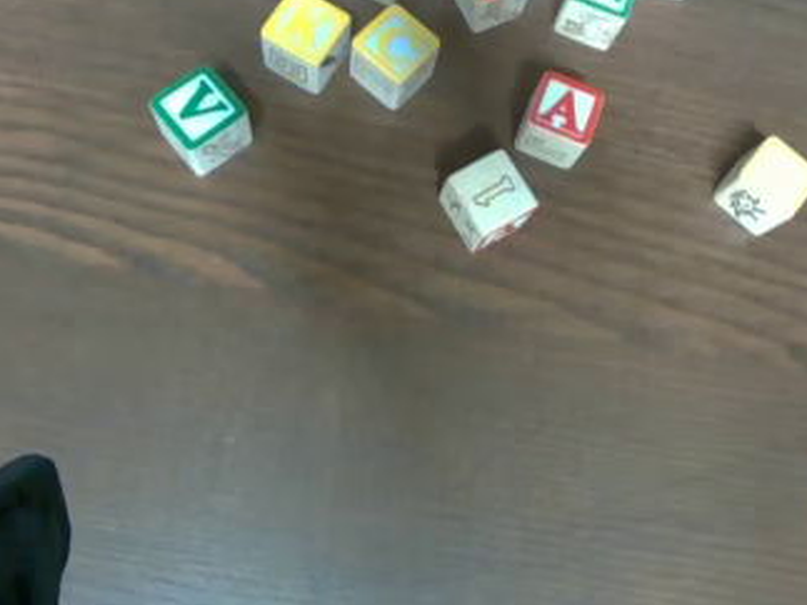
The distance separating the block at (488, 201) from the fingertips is ten inches.
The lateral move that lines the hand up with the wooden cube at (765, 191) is six inches right.
